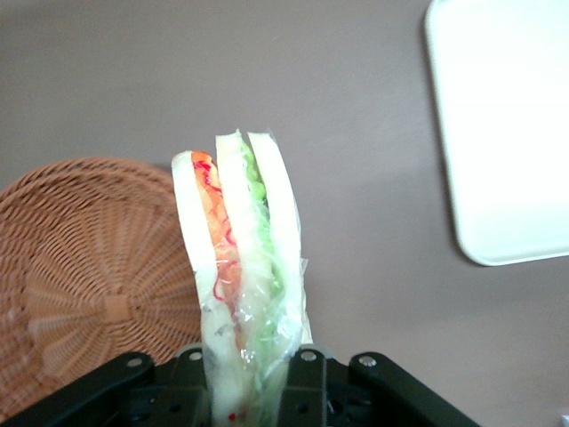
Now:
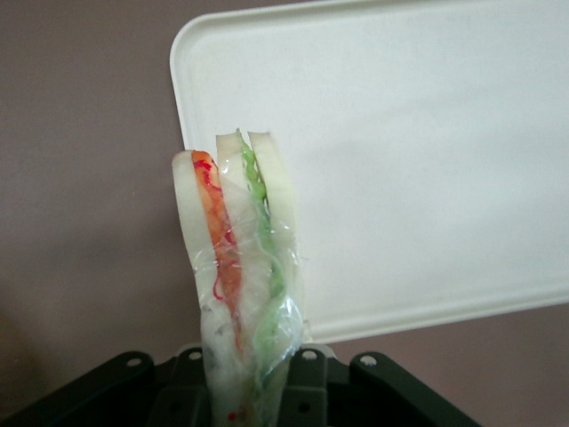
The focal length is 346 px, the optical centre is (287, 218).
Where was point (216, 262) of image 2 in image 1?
moved
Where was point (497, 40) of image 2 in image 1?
out of view
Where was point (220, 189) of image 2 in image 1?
moved
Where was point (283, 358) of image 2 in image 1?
moved
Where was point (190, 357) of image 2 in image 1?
on the gripper
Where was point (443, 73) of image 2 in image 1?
out of view
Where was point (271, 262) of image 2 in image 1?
moved
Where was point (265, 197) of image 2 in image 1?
moved
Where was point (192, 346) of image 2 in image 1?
on the gripper
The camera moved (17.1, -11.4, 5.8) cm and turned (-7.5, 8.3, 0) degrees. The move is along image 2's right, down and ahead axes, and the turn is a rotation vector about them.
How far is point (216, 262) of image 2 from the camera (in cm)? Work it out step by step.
Match in image 1: it moved, so can't triangulate
Depth by eye ≈ 13.1 cm
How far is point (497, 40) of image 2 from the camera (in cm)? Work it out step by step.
Match in image 1: out of view, so can't triangulate
Depth by eye ≈ 27.5 cm
